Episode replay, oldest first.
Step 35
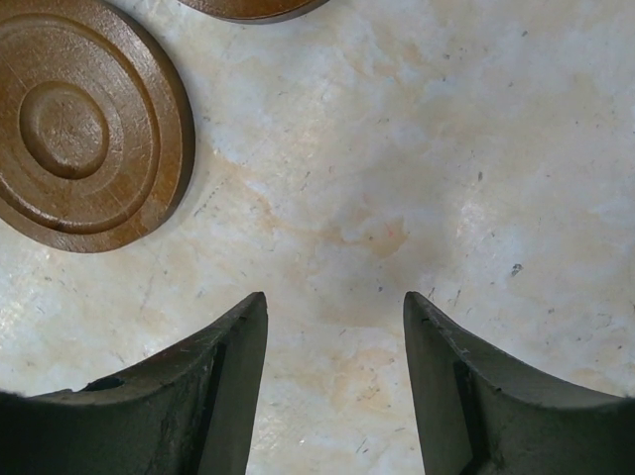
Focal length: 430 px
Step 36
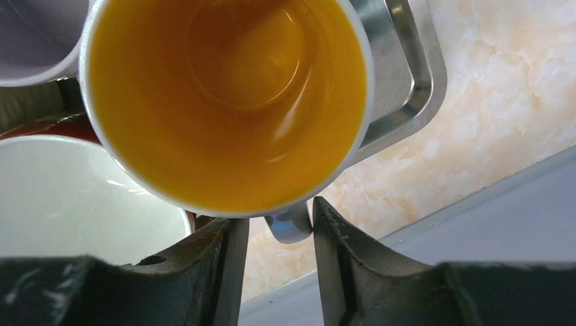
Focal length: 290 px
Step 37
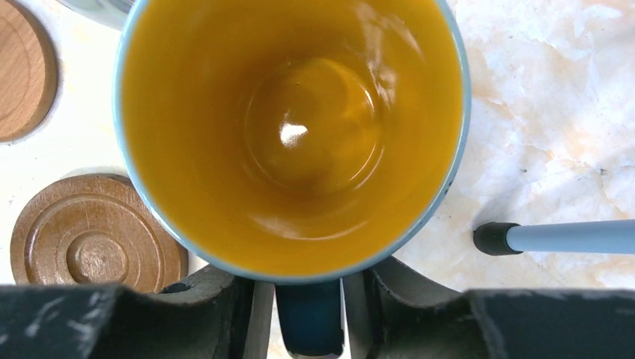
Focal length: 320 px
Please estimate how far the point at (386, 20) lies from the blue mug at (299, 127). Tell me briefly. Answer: approx 1.9 in
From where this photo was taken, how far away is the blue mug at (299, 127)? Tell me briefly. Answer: 4.7 in, roughly.
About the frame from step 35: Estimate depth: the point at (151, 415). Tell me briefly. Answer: About 2.3 in.
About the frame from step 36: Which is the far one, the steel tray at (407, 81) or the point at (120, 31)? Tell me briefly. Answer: The steel tray at (407, 81), it's more distant.
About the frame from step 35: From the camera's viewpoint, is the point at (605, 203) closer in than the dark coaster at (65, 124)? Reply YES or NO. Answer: YES
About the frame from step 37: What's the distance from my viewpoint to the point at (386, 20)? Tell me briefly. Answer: 3.3 in from the camera.
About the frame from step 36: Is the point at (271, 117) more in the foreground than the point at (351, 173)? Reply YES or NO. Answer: YES
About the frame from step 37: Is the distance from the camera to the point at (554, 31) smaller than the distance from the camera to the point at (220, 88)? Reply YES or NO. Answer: NO
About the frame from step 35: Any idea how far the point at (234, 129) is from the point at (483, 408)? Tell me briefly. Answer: Straight line: 5.9 in.
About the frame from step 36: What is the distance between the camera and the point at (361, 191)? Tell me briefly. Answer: 10.1 in.
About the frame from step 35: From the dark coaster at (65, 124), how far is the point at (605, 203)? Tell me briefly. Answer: Approximately 9.0 in.
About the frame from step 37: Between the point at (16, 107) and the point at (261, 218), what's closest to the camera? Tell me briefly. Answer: the point at (261, 218)
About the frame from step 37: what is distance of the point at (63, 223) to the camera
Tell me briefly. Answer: 7.9 in from the camera.
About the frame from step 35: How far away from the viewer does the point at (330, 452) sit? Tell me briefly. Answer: 8.9 in, roughly.
